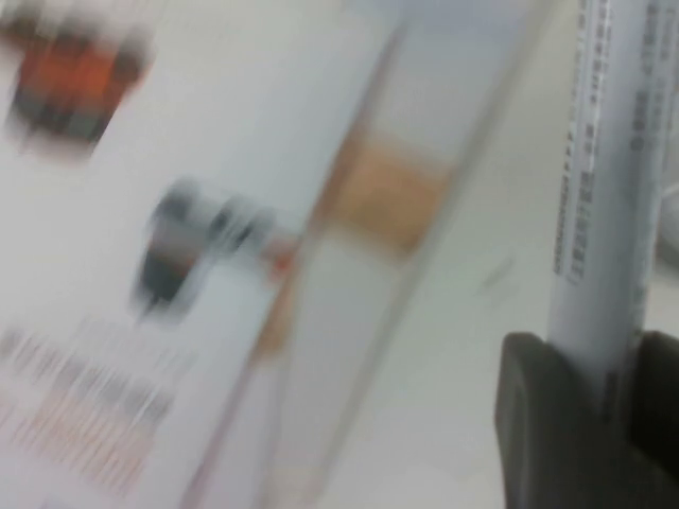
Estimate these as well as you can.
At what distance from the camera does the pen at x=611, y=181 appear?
0.100 metres
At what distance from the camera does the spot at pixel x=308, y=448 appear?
0.269 metres
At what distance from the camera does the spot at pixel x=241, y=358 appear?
0.277 metres
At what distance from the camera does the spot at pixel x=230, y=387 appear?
0.275 metres
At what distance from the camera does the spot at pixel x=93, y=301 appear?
0.288 metres
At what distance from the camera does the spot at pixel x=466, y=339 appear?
0.280 metres
